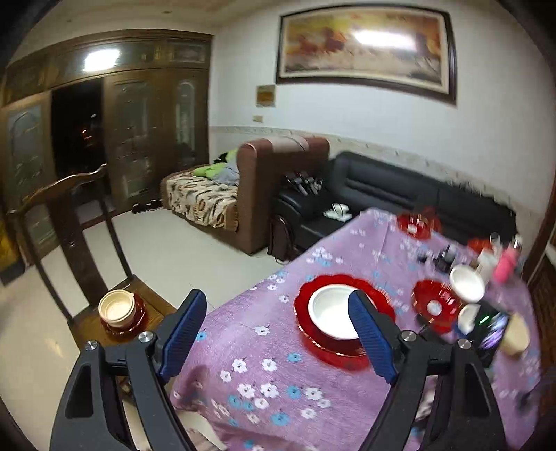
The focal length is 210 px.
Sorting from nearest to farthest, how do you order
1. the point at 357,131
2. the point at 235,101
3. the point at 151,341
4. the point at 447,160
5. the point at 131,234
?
the point at 151,341 → the point at 447,160 → the point at 357,131 → the point at 131,234 → the point at 235,101

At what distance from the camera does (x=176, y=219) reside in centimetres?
228.1

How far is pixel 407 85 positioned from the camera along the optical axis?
123.5cm

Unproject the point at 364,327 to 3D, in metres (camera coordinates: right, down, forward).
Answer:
(0.044, 0.047, 0.094)

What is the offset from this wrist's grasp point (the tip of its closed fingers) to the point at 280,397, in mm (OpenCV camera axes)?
(4, 212, 122)

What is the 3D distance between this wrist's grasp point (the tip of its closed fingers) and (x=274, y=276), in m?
0.374

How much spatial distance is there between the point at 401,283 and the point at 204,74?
3542 millimetres

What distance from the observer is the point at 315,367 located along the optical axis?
301 mm

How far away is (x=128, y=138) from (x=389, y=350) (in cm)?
310.1

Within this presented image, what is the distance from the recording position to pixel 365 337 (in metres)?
0.091

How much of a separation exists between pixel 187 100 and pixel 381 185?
283.1cm

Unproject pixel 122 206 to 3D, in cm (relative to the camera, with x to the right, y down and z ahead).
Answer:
(-214.5, -38.4, 237.5)

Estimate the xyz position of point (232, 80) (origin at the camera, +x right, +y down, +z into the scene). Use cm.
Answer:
(-64.6, -218.2, 240.9)

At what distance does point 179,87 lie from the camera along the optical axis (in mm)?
2281

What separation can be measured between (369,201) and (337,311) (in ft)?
4.568

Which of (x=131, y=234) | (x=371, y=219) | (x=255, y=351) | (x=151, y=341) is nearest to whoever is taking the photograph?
(x=151, y=341)

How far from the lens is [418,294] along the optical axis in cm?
44.4

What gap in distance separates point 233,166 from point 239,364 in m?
2.100

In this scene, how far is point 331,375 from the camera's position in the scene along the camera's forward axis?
28.6 centimetres

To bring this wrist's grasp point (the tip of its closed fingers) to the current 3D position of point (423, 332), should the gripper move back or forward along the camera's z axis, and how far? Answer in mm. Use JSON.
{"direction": "forward", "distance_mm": 93}

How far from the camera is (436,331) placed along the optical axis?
348mm

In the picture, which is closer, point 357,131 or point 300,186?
point 300,186

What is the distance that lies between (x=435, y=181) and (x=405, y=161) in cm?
34.1

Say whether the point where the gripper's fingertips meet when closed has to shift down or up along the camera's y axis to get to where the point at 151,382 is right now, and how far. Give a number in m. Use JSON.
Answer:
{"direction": "down", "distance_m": 0.017}

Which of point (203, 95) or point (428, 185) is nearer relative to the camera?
point (428, 185)

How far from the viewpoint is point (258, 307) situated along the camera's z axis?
1.340ft

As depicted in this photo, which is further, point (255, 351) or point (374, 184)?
point (374, 184)
